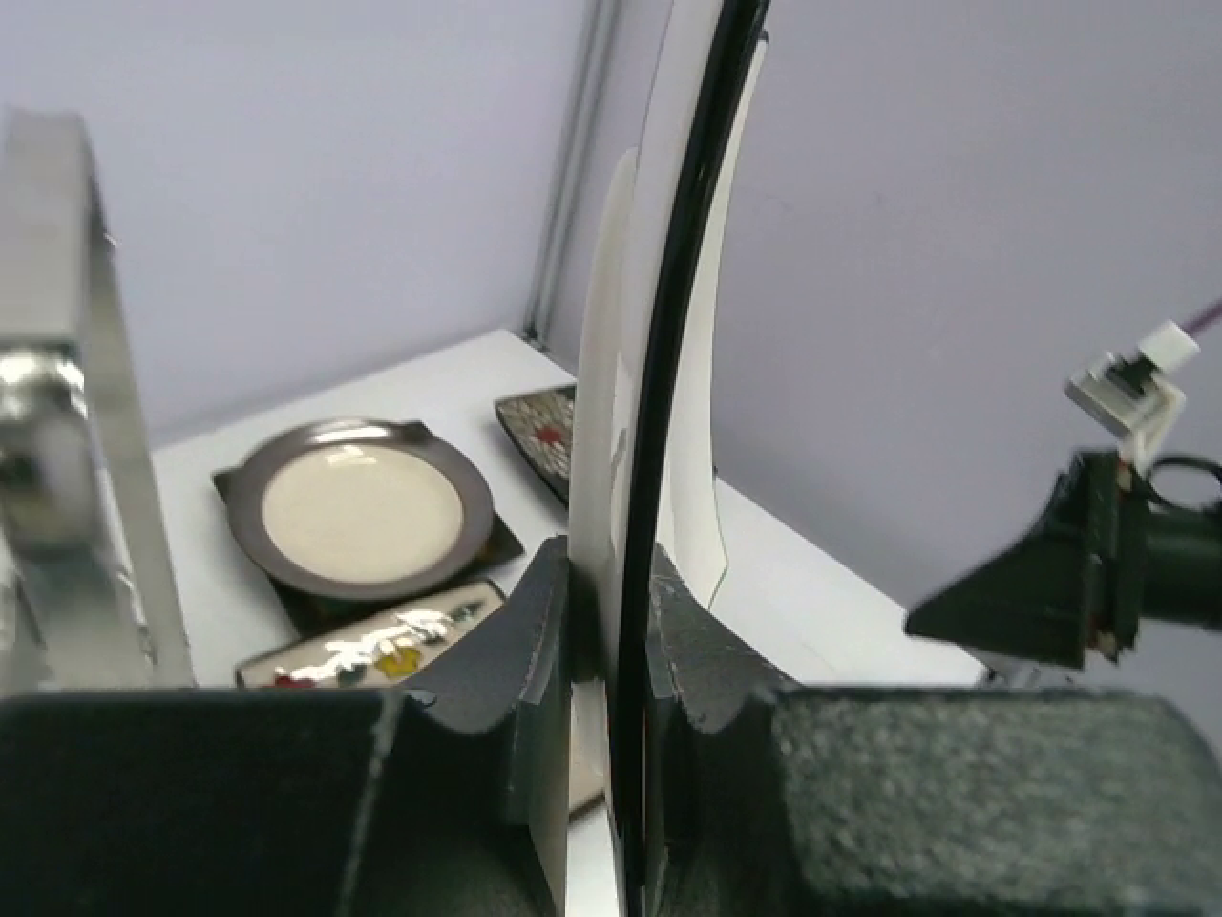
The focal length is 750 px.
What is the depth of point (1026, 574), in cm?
35.7
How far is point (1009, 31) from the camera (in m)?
0.605
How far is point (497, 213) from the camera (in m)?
0.883
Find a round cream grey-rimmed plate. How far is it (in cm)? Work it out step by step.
Location: (354, 511)
Edge pixels: (228, 510), (491, 510)
Apparent span = 491 - 228 = 263 px
Physical span ≈ 21.9 cm
Distance from the camera = focal length * physical span / apparent span = 750 * 21.9 / 263 = 62.5 cm
